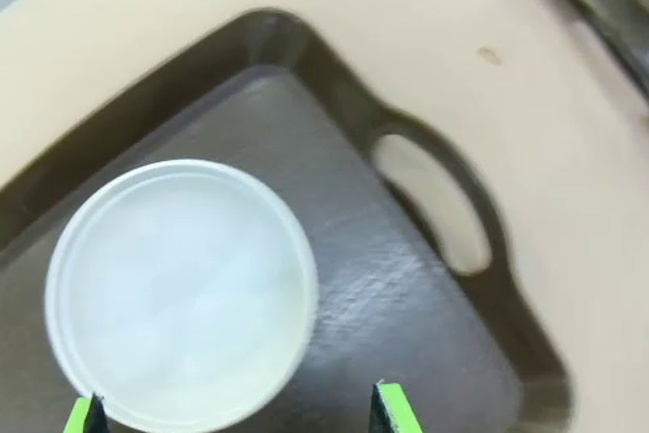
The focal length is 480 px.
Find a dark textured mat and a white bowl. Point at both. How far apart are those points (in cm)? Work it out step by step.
Dark textured mat: pixel (389, 324), depth ≈ 23.6 cm
White bowl: pixel (180, 293), depth ≈ 23.5 cm
Offset in the image plane ≈ 10.6 cm
Depth offset = 23.6 − 23.5 = 0.1 cm
Straight-line distance = √(offset in the image plane² + depth offset²) = √(10.6² + 0.1²) = 10.6 cm
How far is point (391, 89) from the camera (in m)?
0.258
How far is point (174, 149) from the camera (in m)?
0.254
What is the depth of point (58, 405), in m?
0.240
